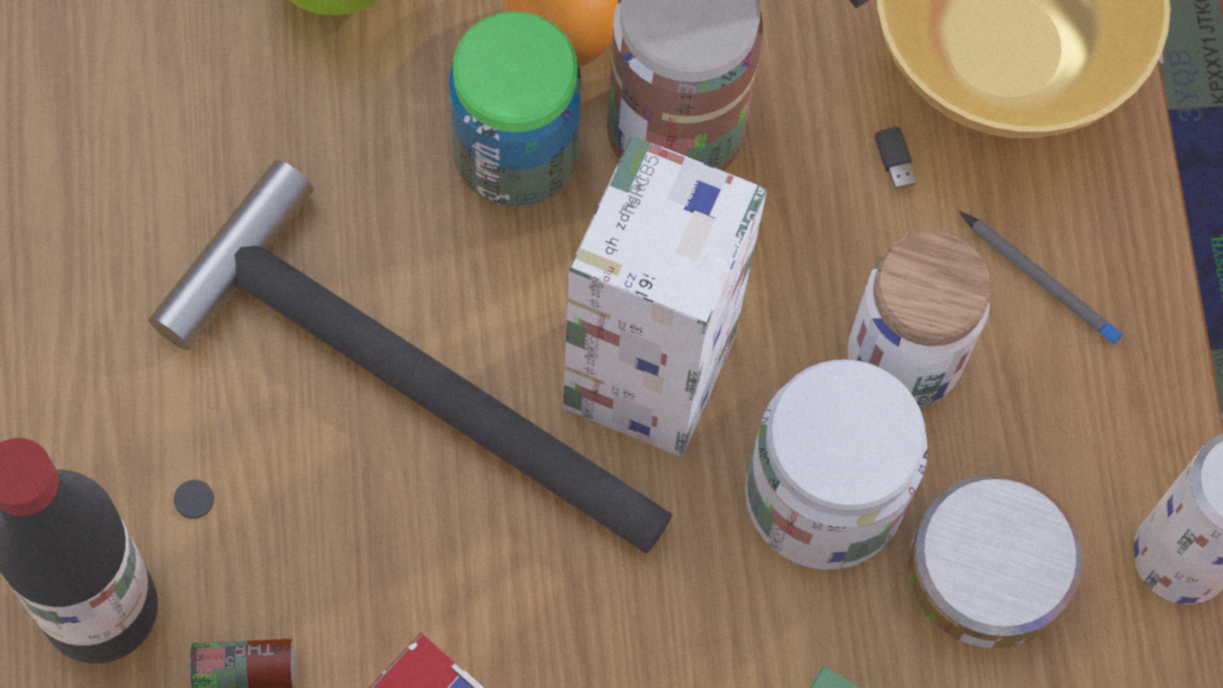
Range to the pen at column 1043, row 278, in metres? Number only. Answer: 1.40
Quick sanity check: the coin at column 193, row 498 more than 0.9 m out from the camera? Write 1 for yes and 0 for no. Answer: 1
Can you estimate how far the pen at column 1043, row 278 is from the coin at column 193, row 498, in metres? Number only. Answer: 0.47
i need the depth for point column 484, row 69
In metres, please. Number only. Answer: 1.32
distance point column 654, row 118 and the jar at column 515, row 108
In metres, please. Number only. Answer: 0.07
